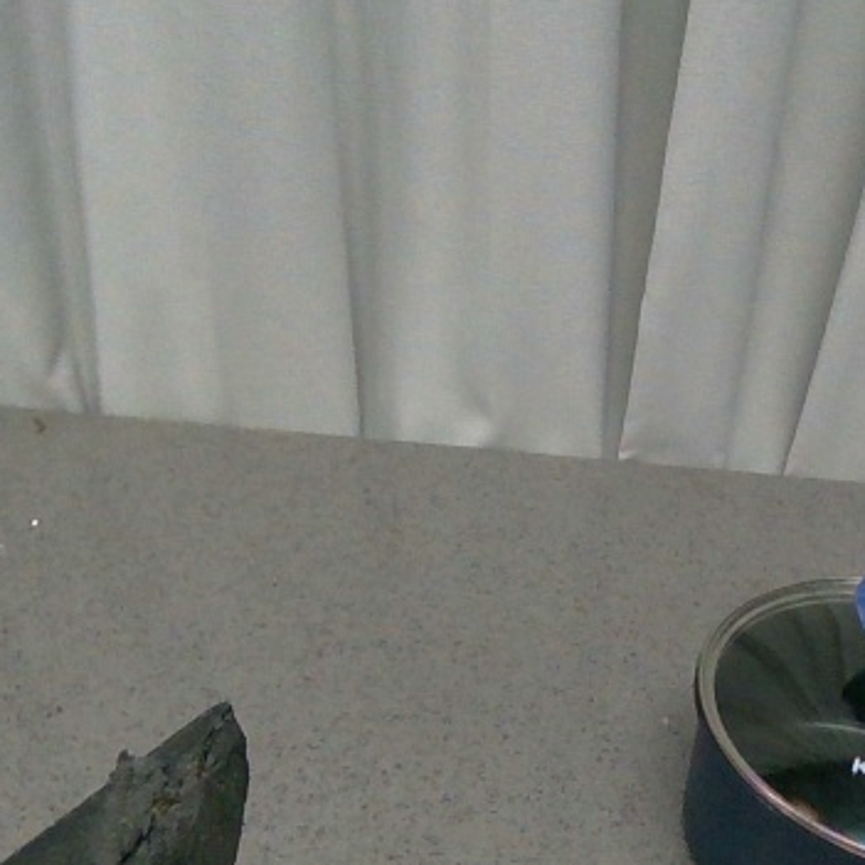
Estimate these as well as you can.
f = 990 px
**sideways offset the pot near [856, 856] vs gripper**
It's 9.2 cm right.

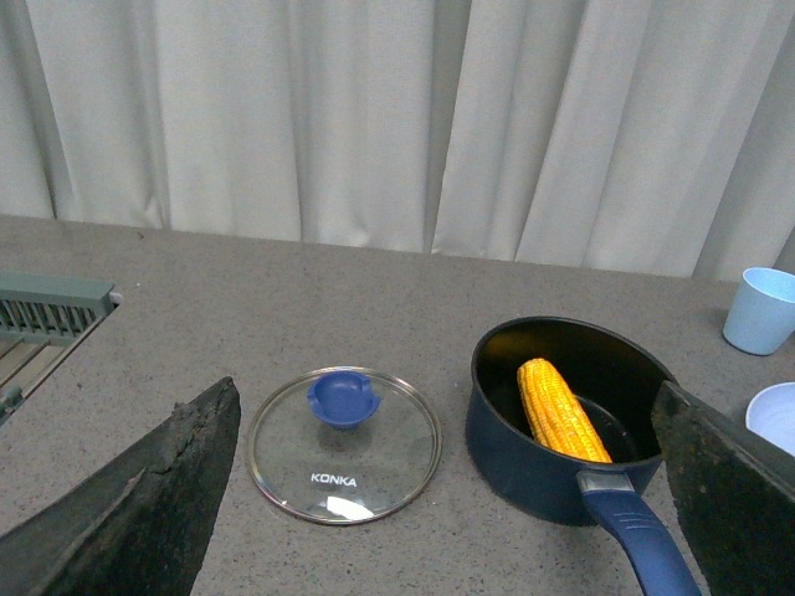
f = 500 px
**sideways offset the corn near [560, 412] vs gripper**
It's 12.2 cm right.

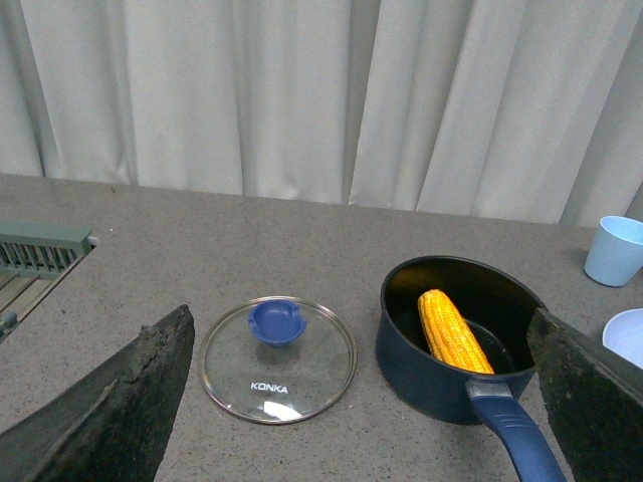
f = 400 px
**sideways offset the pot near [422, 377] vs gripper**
It's 8.1 cm right.

